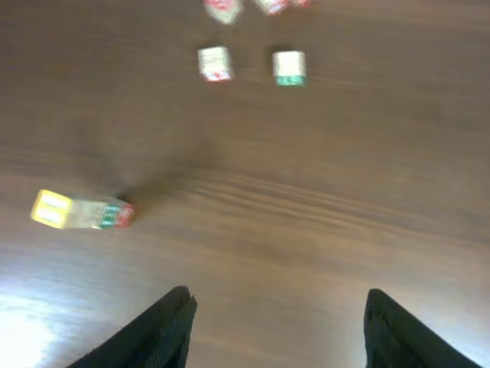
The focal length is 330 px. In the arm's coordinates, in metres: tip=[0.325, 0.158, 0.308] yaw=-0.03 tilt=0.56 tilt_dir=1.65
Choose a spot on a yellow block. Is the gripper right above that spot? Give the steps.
Yellow block: at (52, 204)
Going straight down, the gripper lands at: (295, 242)
Error right in the image ≈ -0.228 m
Error up in the image ≈ 0.040 m
Image right, in the arm's axes = (cos(yaw), sin(yaw)) = (cos(-0.03), sin(-0.03)) = (1.000, -0.030)
Image up, in the arm's axes = (-sin(yaw), cos(yaw)) = (0.030, 1.000)
Move = error right × image right + error up × image up = -0.228 × (1.000, -0.030) + 0.040 × (0.030, 1.000) = (-0.227, 0.047) m
Target = tip + move = (0.325, 0.158) + (-0.227, 0.047) = (0.098, 0.205) m
Distance to move = √((-0.227)² + 0.047²) = 0.232 m
Lined up (within 0.02 m)? 0.232 ≥ 0.02, so no
